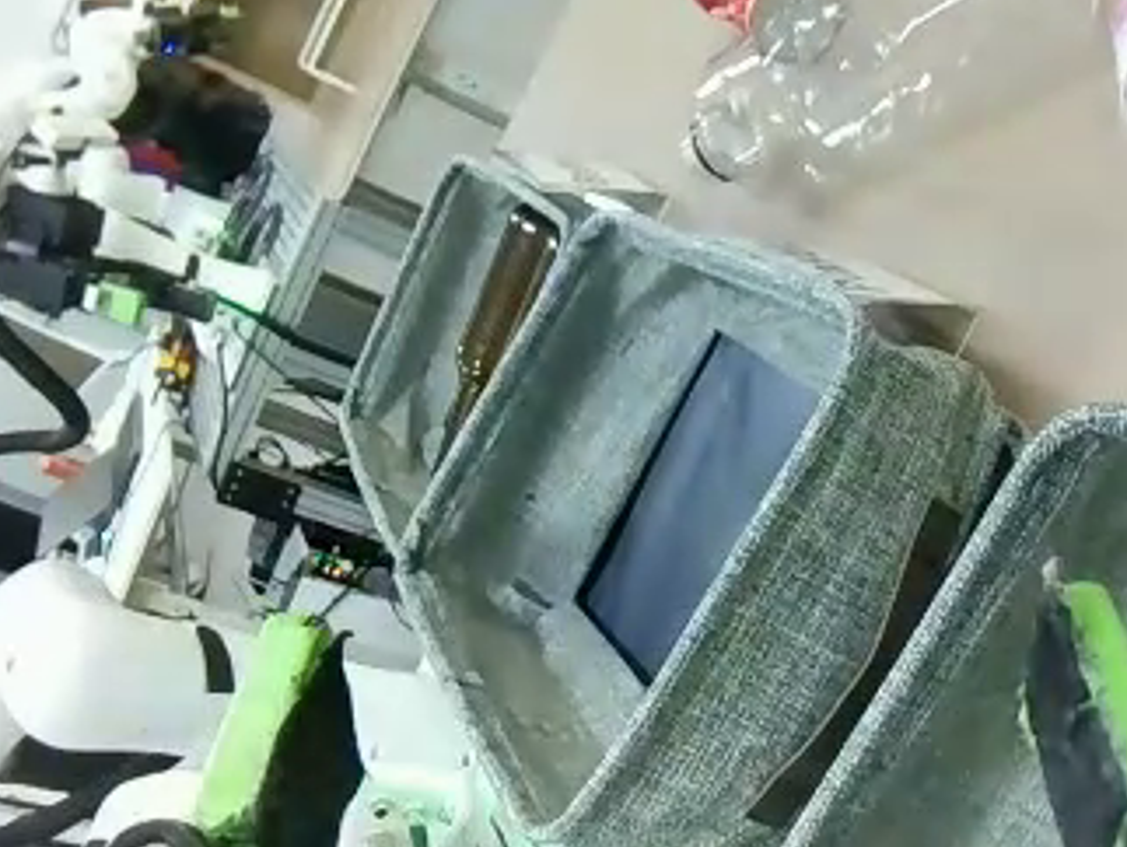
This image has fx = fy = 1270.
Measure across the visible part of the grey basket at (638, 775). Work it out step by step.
Physical size: about 22.5 cm
Opposite edges: (513, 810), (828, 280)
Size in the image = sqrt((828 - 513)^2 + (810 - 280)^2) = 617 px
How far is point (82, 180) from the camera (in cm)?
91.5
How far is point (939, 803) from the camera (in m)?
0.368
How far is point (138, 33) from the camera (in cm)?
226.6
